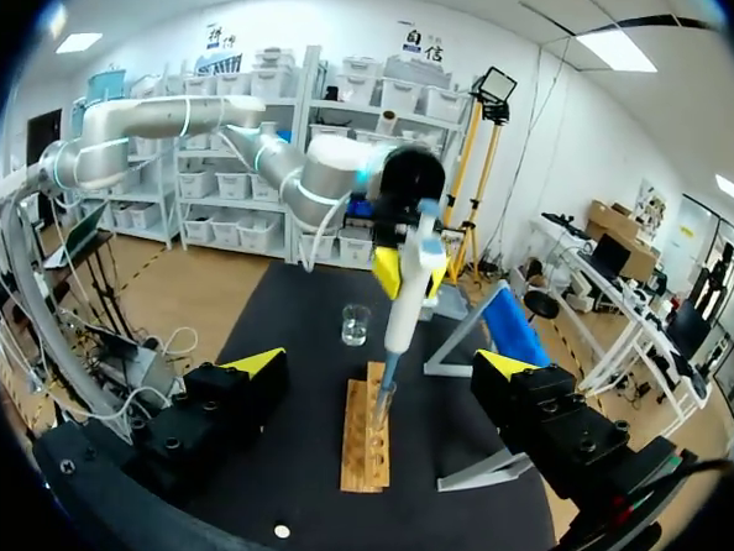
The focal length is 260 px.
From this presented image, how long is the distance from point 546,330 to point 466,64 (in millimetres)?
2557

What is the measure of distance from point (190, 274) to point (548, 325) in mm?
3237

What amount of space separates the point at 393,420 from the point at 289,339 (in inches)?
12.18

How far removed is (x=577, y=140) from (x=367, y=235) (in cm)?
262.6

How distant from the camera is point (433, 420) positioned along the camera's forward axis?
0.46 m

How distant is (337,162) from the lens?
0.37m

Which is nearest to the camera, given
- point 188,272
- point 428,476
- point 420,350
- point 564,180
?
point 428,476

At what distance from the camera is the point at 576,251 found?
5.287ft

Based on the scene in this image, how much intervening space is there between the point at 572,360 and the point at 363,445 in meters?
2.15

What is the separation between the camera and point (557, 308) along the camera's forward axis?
158.3cm

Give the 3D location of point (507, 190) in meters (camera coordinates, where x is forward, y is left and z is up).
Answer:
(2.291, -1.429, 0.859)

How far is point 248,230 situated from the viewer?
6.433 ft

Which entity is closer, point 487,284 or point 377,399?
point 377,399

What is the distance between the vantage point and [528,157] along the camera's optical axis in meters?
2.10

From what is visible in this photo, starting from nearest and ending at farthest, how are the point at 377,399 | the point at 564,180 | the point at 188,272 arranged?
the point at 377,399
the point at 188,272
the point at 564,180

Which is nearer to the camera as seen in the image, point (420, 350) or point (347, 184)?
point (347, 184)

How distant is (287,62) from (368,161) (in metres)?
1.81

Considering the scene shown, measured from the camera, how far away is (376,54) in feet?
5.47

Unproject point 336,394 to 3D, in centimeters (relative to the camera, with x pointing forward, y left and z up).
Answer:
(49.7, 6.5, -24.6)

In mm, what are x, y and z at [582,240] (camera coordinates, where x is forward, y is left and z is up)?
(1637, -1820, 277)

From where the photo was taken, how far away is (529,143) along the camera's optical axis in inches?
79.62

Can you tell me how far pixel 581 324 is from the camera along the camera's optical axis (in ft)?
5.60

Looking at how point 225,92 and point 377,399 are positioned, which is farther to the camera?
point 225,92
